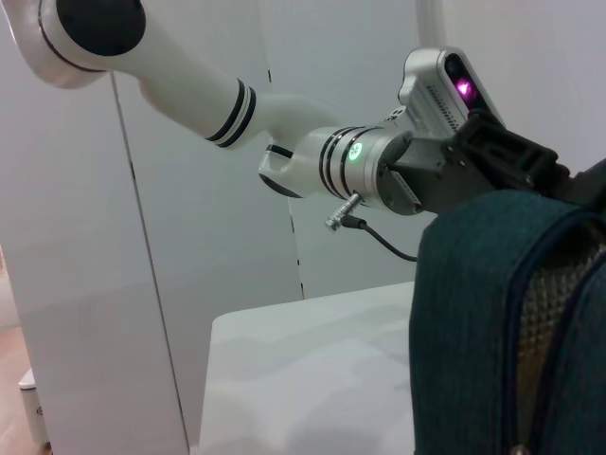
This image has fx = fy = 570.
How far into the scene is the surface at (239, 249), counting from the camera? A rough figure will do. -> Around 166 centimeters.
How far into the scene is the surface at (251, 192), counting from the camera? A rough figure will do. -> Around 162 centimeters.
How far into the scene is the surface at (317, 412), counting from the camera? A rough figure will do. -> Around 48 centimeters.
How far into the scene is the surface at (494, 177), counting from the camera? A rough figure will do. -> Around 27 centimeters.
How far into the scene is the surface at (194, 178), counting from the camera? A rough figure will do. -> Around 160 centimeters.
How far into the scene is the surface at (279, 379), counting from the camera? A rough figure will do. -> Around 55 centimeters.
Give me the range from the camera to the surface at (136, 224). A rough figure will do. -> I'd say 163 centimeters.
